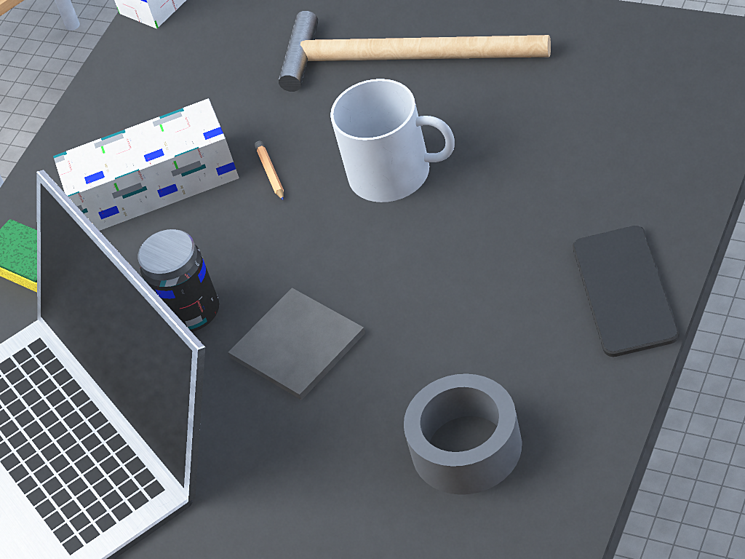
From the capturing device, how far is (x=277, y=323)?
195.6 cm

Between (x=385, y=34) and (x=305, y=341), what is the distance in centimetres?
47.0

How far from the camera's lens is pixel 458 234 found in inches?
78.85

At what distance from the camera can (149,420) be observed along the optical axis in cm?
184.8

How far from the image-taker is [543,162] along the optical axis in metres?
2.048

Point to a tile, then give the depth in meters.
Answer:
[297,343], 1.934 meters

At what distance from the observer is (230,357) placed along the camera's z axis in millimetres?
1949

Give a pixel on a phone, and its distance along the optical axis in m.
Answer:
(625, 291), 1.901 m

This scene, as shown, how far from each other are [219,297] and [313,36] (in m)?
0.391

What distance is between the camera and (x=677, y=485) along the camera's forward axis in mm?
2693

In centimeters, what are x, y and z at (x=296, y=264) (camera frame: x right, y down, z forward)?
(-8.2, -1.6, 201.8)

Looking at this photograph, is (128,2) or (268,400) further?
(128,2)

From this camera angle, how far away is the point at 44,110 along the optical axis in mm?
3467

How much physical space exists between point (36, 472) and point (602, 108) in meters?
0.734

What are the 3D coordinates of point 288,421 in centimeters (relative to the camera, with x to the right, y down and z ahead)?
(-8.4, 14.2, 188.3)

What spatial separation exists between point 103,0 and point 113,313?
190.9 cm

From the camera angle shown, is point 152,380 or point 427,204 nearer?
point 152,380

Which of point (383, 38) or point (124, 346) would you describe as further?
point (383, 38)

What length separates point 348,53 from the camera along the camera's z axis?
219.3 cm
